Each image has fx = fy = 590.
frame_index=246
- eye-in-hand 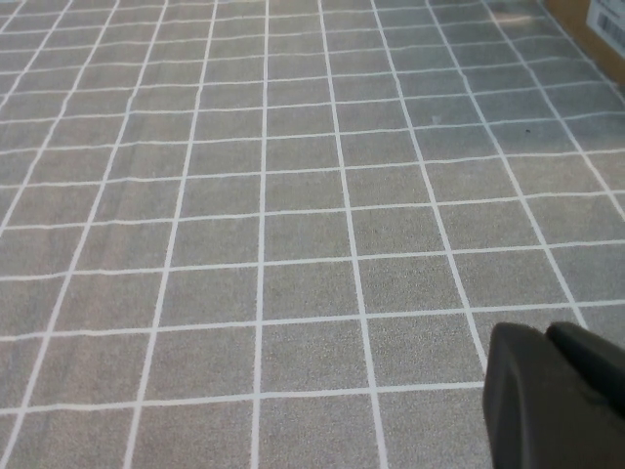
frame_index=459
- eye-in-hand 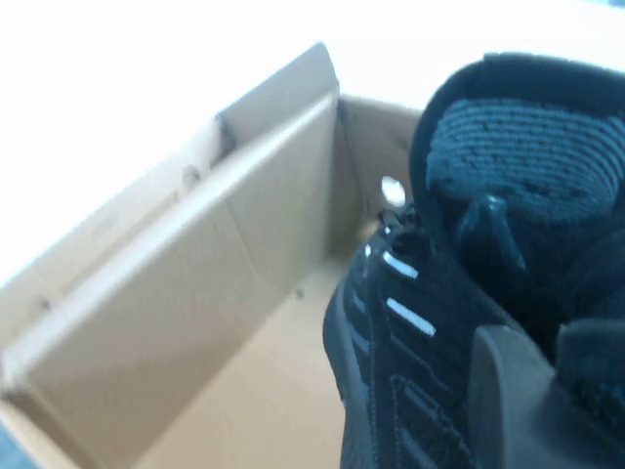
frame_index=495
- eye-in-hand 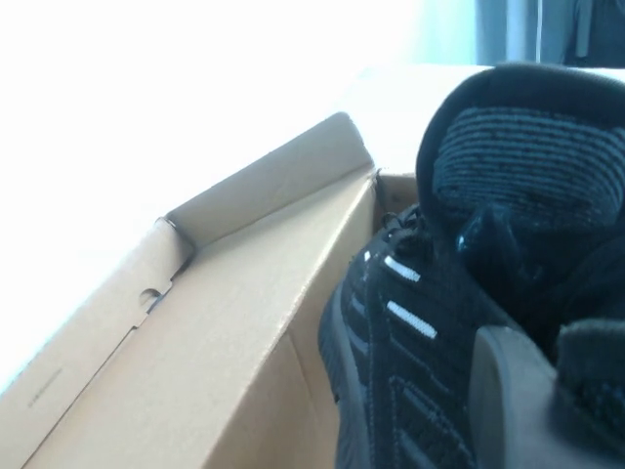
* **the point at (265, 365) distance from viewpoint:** 0.267 metres.
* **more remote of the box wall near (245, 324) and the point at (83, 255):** The point at (83, 255).
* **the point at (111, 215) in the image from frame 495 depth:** 0.444 metres.
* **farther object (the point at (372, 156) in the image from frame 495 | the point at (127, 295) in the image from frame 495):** The point at (127, 295) in the image from frame 495.
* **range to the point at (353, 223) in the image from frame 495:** 0.338 metres.
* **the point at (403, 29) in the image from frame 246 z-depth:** 0.504 metres.
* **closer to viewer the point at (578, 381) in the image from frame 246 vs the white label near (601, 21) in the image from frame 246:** The point at (578, 381) in the image from frame 246.
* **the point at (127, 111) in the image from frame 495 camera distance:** 0.448 metres.
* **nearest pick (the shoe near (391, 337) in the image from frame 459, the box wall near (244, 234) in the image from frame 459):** The shoe.
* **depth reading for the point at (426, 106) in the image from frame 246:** 0.410 metres.
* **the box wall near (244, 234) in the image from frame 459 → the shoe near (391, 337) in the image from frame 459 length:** 0.290 metres.
